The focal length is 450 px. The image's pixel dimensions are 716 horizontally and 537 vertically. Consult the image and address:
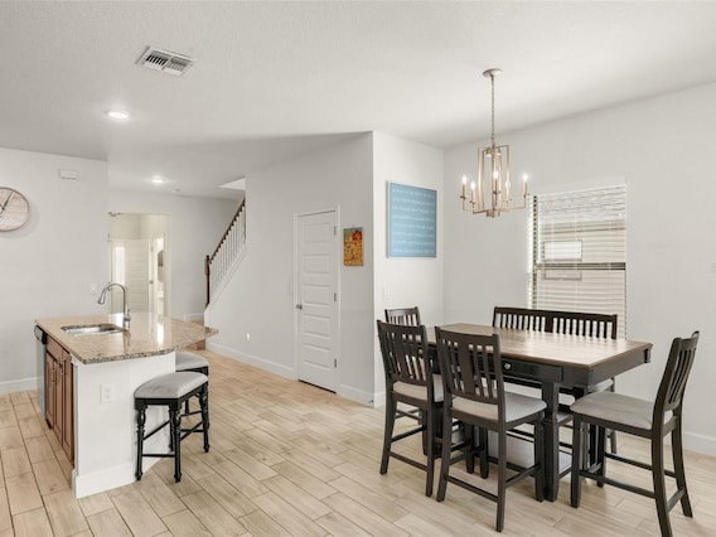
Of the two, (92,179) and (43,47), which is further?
(92,179)

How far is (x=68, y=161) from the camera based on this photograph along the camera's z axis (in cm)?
543

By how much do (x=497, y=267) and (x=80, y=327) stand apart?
3964mm

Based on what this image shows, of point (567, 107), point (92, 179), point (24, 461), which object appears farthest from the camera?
point (92, 179)

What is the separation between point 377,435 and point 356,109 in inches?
108

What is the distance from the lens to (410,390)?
9.80 ft

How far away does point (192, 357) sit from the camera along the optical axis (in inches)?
149

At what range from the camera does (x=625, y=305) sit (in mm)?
3848

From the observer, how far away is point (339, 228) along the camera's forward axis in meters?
4.89

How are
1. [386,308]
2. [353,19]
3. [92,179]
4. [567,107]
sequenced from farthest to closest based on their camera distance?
[92,179]
[386,308]
[567,107]
[353,19]

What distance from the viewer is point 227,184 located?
24.8 ft

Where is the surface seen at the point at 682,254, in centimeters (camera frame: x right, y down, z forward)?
(251, -11, 353)

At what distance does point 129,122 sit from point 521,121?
3630mm

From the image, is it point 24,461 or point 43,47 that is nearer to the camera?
point 43,47

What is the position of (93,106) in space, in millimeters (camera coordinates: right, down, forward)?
(-2180, -1336, 3712)

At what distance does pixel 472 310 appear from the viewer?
4.94m

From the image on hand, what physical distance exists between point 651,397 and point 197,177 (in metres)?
6.26

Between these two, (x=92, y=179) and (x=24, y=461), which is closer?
(x=24, y=461)

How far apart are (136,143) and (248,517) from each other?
4.01m

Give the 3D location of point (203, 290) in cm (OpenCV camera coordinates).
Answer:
(-311, 44, 908)

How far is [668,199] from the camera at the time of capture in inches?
142

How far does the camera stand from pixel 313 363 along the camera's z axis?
17.4 feet

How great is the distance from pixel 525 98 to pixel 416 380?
2.41 metres
